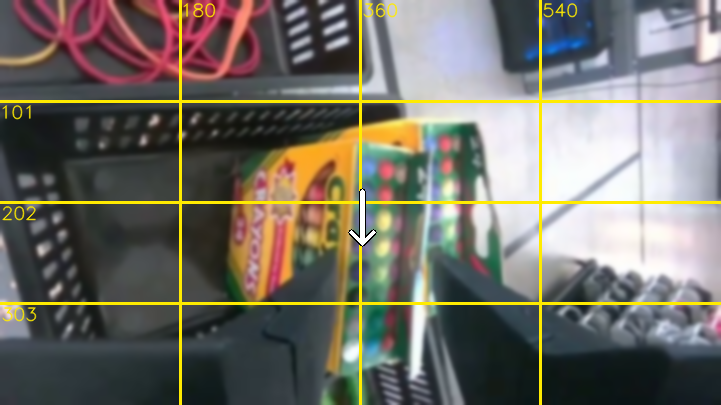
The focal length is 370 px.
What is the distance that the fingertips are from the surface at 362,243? The surface at 362,243 is 1.2 centimetres away.
